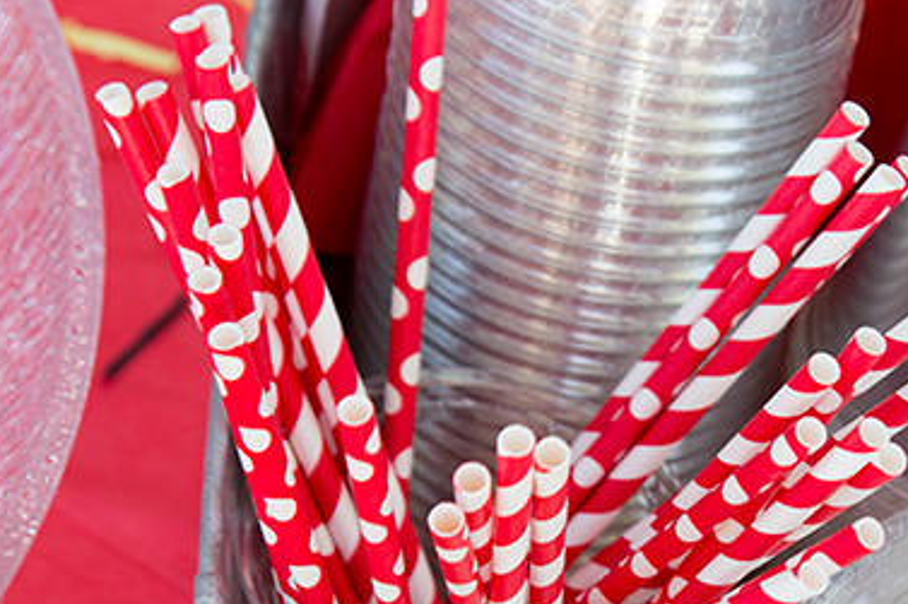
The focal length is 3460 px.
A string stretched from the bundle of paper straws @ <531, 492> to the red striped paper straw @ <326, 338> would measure 2.4 inches.
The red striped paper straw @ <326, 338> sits 27.4 inches from the camera.
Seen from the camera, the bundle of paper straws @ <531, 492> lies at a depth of 26.2 inches.
